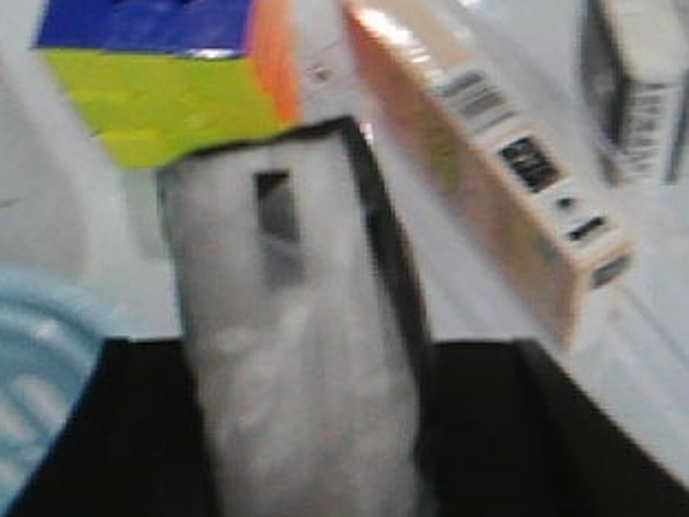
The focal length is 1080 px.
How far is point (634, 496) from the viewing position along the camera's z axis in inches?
3.58

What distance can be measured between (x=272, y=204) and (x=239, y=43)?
0.32m

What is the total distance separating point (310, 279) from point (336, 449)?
0.02m

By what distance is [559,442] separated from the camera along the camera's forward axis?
9.9cm

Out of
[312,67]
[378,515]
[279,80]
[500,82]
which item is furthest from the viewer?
[312,67]

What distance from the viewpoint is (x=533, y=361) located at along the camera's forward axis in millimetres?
112

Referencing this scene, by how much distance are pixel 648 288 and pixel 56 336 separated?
0.27 m

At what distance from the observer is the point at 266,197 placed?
4.21 inches

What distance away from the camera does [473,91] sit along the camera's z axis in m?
0.40

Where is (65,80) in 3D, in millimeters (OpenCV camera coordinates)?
(-116, -73, 441)

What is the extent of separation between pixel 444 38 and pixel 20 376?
0.678 ft

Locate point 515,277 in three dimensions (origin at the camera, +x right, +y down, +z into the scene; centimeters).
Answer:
(6.8, 0.7, 43.8)

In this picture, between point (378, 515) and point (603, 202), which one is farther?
point (603, 202)

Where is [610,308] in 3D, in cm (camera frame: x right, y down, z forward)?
(9.9, 1.8, 41.5)

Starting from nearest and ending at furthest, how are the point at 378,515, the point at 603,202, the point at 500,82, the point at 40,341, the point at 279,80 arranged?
the point at 378,515 → the point at 40,341 → the point at 603,202 → the point at 500,82 → the point at 279,80

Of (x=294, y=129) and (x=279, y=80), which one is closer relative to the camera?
(x=294, y=129)

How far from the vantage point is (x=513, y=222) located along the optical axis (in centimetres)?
40.0

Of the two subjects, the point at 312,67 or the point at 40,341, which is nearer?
the point at 40,341

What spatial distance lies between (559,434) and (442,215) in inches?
14.86

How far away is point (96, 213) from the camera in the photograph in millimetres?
490

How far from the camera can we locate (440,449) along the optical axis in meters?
0.10

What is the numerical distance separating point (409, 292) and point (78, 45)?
0.35m

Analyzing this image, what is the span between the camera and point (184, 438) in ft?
0.34
